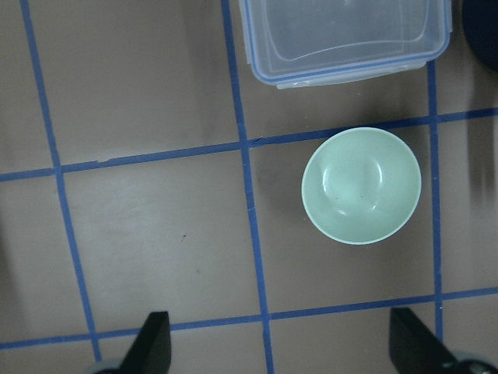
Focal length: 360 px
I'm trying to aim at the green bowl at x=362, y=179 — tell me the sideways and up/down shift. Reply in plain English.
129 mm to the right and 34 mm up in the gripper's own frame.
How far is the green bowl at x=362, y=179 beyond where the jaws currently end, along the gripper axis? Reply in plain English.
Approx. 306 mm.
